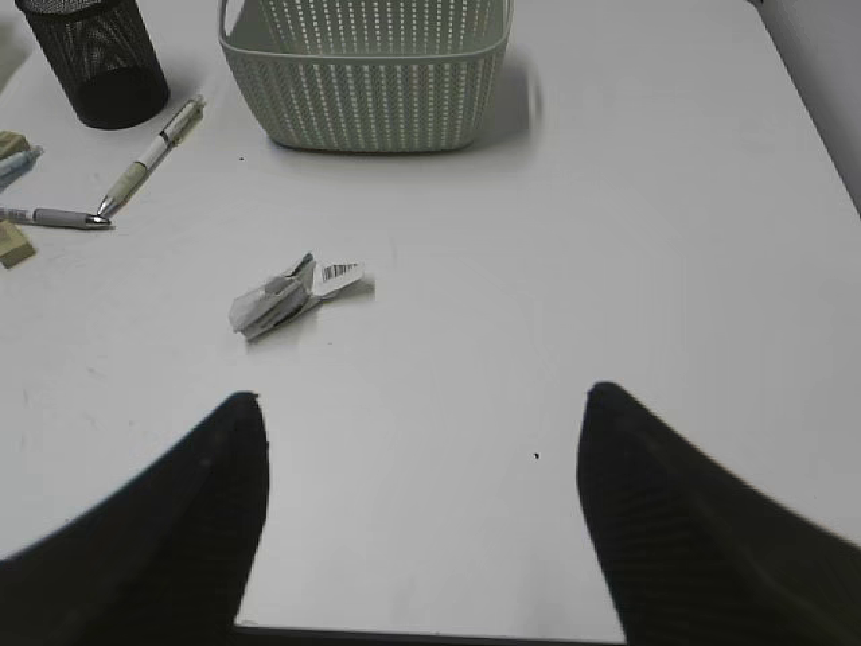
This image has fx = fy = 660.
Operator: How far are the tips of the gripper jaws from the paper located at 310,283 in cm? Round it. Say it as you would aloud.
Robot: Thirty-two centimetres.
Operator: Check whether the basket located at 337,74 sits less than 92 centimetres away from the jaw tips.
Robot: Yes.
